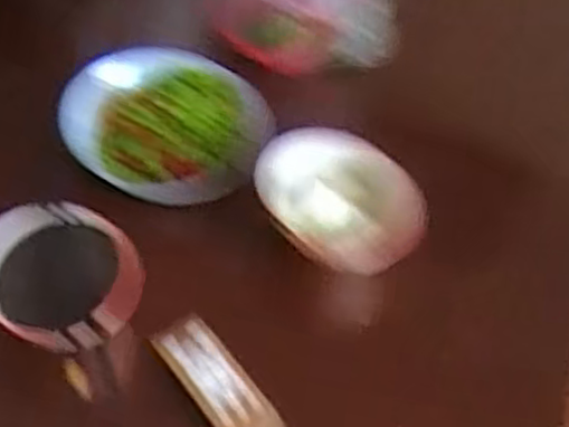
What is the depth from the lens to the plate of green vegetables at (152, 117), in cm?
78.4
